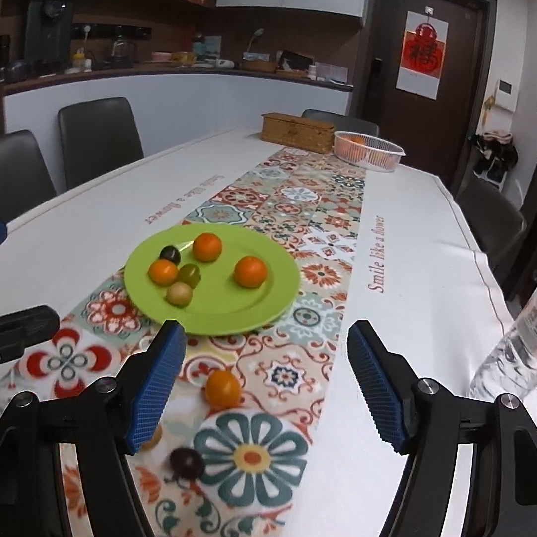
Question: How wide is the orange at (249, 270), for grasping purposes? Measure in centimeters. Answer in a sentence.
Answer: The orange at (249, 270) is approximately 3.9 centimeters in width.

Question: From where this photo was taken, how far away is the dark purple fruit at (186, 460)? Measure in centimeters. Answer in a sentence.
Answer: Along the camera's viewing axis, the dark purple fruit at (186, 460) is 17.3 centimeters out.

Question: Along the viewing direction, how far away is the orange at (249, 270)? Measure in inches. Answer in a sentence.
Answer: The orange at (249, 270) is at a depth of 14.3 inches.

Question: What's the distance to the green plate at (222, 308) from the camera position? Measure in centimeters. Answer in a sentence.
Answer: The green plate at (222, 308) is at a depth of 33.8 centimeters.

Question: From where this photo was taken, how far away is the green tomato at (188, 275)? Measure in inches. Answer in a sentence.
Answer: The green tomato at (188, 275) sits 13.7 inches from the camera.

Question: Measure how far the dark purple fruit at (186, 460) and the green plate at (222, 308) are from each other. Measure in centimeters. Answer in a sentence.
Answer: Between the dark purple fruit at (186, 460) and the green plate at (222, 308), the distance is 18.4 centimeters.

